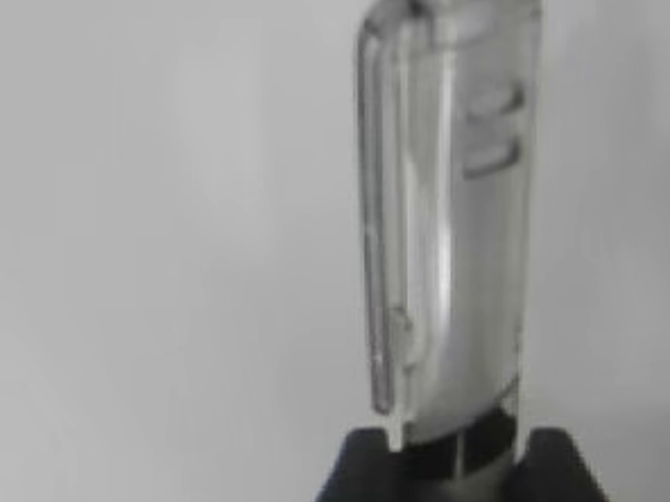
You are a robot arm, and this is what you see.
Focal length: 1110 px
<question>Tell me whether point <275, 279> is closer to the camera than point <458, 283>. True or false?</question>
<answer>False.</answer>
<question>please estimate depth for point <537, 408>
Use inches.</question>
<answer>6.0 in.</answer>
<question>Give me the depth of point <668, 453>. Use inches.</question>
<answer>5.9 in.</answer>
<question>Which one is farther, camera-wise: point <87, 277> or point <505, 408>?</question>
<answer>Point <87, 277>.</answer>
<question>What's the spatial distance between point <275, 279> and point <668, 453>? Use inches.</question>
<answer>2.4 in.</answer>
